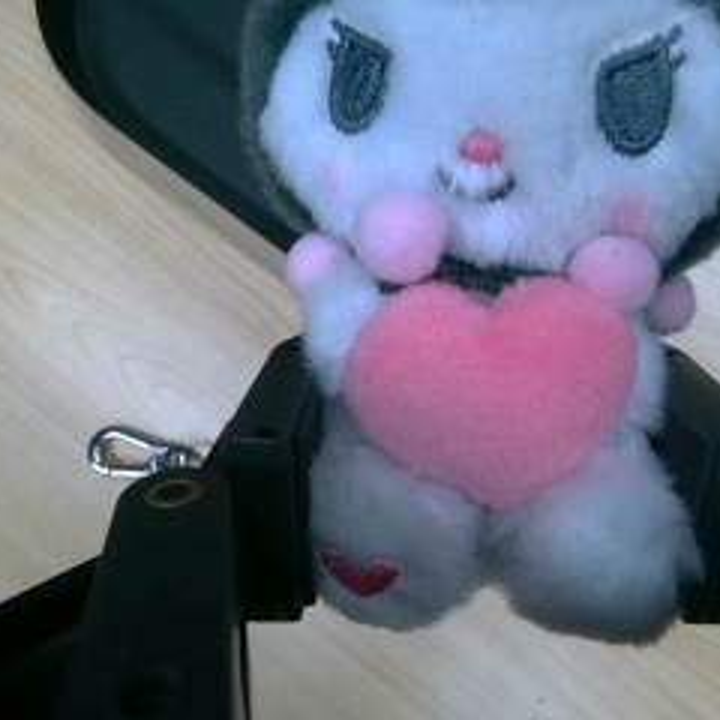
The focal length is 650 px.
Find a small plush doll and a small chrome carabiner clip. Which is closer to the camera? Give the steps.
Small plush doll: at (520, 151), depth ~ 7.8 cm
Small chrome carabiner clip: at (118, 442), depth ~ 32.0 cm
Compare the depths: 7.8 < 32.0
Closer: small plush doll
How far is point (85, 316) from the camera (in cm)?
32.3
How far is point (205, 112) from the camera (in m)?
0.318
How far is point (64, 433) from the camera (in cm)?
32.3
